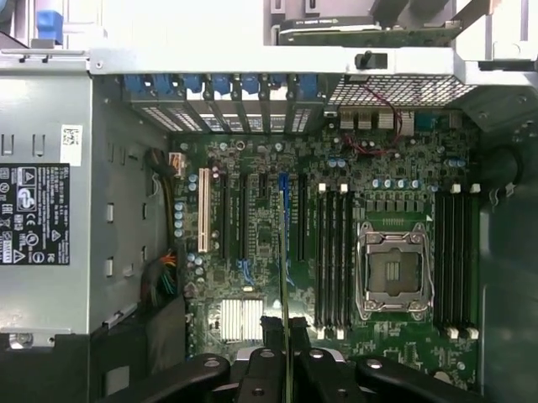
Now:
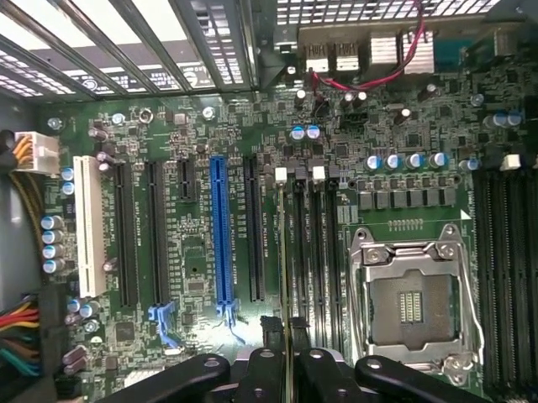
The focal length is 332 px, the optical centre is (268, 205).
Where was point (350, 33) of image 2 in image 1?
[368, 110]
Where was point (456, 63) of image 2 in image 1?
[429, 127]
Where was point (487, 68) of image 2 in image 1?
[448, 131]
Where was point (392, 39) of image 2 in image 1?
[391, 114]
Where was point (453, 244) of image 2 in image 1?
[420, 235]
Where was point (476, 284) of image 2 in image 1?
[433, 260]
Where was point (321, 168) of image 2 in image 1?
[345, 185]
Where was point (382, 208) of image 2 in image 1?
[379, 211]
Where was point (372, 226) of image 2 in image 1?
[373, 221]
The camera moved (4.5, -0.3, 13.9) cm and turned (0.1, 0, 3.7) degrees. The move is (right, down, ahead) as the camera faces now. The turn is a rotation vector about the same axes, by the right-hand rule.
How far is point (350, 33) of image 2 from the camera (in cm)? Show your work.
Same point in image 1: (368, 110)
Lens distortion: small
Corrected for the turn = (368, 110) rotated by (-0.1, 0, -3.7) degrees = (362, 104)
Shift in y = 104 - 33 = 71 px
Pixels from centre = 104 - 205 = -101 px
Depth = (focal length × move down - pixels from centre × move ahead) / shift = (332 × (-0.3) - (-101) × 13.9) / 71 = (-99.6 - (-1403.9)) / 71 = 1304.3 / 71 = 18.4 cm
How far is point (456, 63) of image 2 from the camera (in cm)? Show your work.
Same point in image 1: (429, 127)
Lens distortion: small
Corrected for the turn = (429, 127) rotated by (-0.1, 0, -3.7) degrees = (424, 117)
Shift in y = 117 - 63 = 54 px
Pixels from centre = 117 - 205 = -88 px
Depth = (focal length × move down - pixels from centre × move ahead) / shift = (332 × (-0.3) - (-88) × 13.9) / 54 = (-99.6 - (-1223.2)) / 54 = 1123.6 / 54 = 20.8 cm
